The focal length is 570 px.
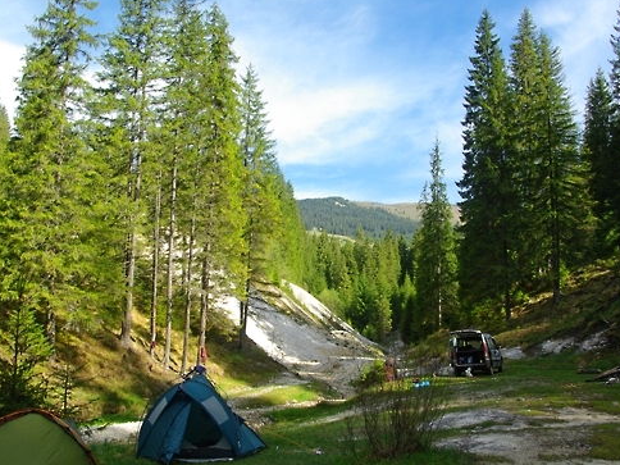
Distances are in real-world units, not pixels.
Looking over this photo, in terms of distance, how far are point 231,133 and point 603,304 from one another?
21.7m

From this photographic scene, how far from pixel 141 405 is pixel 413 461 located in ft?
50.4

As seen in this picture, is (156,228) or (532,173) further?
(532,173)

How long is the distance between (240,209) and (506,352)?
1689 centimetres

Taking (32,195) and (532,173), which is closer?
(32,195)

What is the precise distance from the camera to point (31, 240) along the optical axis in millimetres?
20164

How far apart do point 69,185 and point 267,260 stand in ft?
61.1

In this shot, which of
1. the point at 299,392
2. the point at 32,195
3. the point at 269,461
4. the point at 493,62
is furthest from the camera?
the point at 493,62

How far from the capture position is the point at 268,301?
55.8m

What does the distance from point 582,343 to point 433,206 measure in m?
23.5

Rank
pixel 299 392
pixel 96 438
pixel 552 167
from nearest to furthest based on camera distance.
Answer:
pixel 96 438, pixel 299 392, pixel 552 167

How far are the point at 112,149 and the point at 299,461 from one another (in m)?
18.2

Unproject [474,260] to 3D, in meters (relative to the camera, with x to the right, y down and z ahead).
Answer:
(10.99, 1.91, 38.56)

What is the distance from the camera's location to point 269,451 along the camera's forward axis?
46.0 feet

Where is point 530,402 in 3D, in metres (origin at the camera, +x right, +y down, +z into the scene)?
(6.02, 4.66, 15.65)

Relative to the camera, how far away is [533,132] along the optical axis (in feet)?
127

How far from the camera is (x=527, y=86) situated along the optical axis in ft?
135

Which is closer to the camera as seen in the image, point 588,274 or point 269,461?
point 269,461

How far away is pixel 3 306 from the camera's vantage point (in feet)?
71.4

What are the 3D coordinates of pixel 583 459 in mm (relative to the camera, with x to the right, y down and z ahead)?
(4494, 3739, 9441)

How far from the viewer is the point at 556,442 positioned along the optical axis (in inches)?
424

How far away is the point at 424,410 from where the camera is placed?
1063 centimetres

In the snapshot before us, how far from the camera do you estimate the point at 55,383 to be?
1747 centimetres
